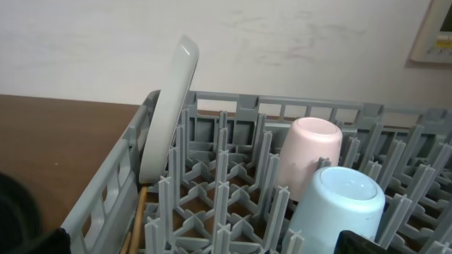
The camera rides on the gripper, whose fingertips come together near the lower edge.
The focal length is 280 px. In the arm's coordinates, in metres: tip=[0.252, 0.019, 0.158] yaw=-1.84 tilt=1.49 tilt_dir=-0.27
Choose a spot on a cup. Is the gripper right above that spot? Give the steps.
Cup: pixel (312, 142)
Spot straight below the gripper: below the image
Error right in the image ~ 0.123 m
Error up in the image ~ 0.200 m
Image right, in the arm's axes = (cos(yaw), sin(yaw)) = (cos(-1.84), sin(-1.84)) = (-0.266, -0.964)
Image up, in the arm's axes = (-sin(yaw), cos(yaw)) = (0.964, -0.266)
Move = error right * image right + error up * image up = 0.123 * (-0.266, -0.964) + 0.200 * (0.964, -0.266) = (0.160, -0.172) m
Target = tip + move = (0.252, 0.019) + (0.160, -0.172) = (0.412, -0.153) m
Distance to move = sqrt(0.160**2 + (-0.172)**2) = 0.235 m
Lined up (within 0.02 m)? 0.235 >= 0.02, so no
